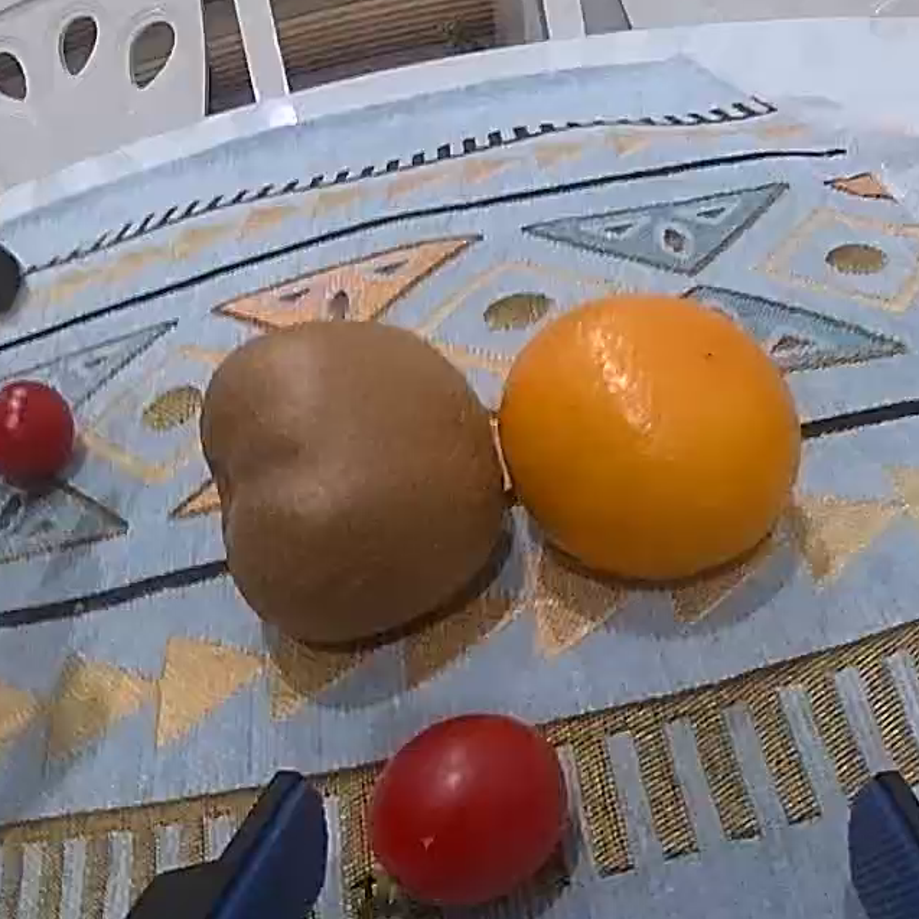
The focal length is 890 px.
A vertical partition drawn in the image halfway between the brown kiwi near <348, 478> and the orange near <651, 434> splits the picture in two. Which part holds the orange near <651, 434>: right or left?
Right.

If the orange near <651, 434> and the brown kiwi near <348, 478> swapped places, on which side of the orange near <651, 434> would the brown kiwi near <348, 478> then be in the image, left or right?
Right.

